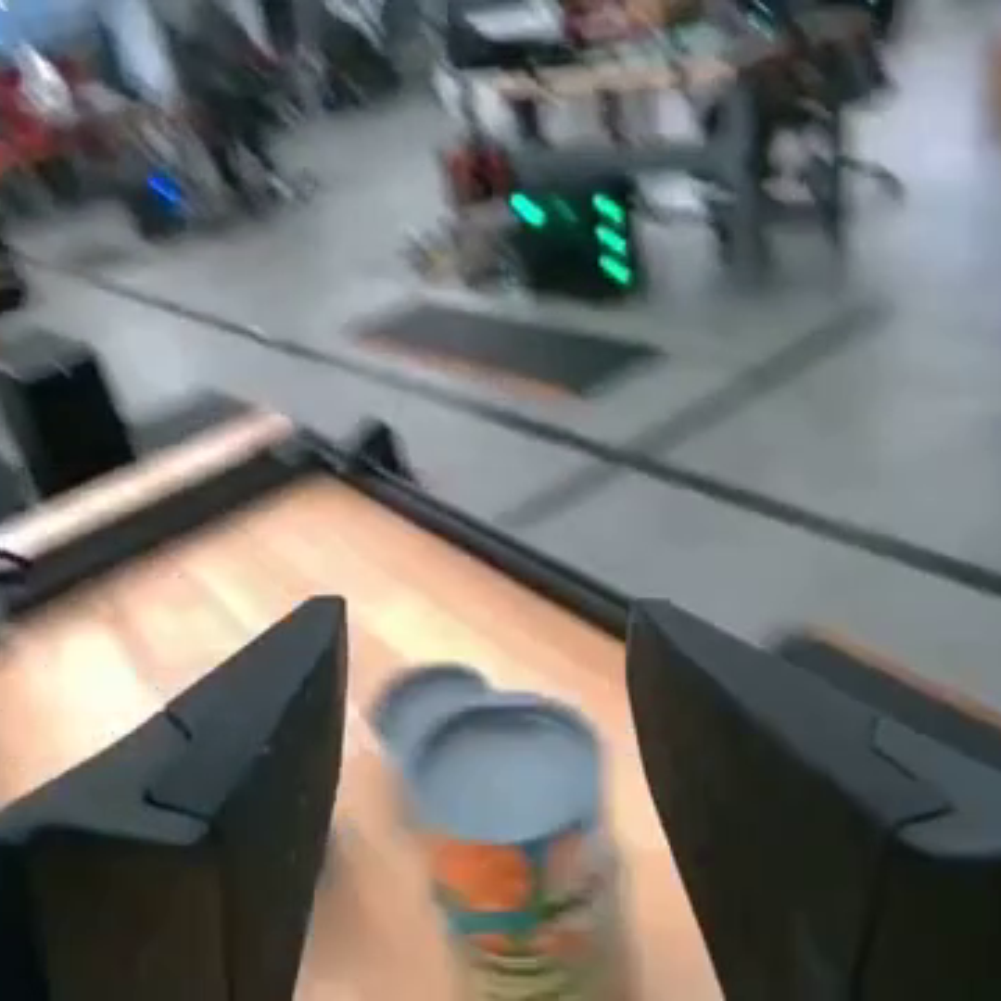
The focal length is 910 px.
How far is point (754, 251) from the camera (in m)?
3.461
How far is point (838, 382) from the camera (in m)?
2.623
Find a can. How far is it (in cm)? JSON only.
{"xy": [504, 763], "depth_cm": 29.7}
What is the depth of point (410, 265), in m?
4.032
